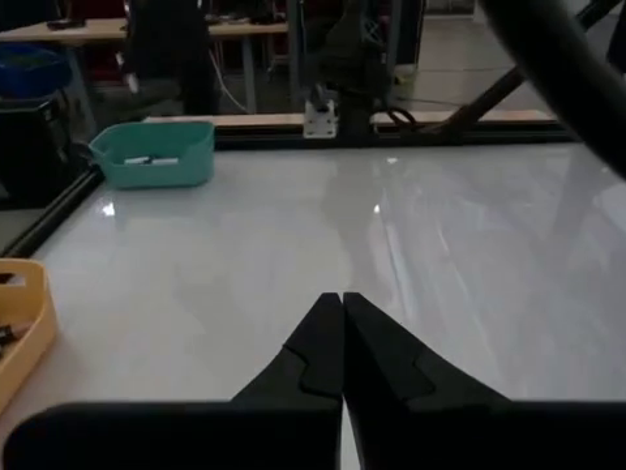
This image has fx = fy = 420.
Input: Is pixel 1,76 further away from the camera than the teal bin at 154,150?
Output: yes
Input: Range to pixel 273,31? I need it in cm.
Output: 248.0
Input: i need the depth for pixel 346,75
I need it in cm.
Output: 60.4
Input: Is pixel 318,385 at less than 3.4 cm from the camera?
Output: no
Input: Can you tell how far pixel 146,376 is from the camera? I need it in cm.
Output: 30.2
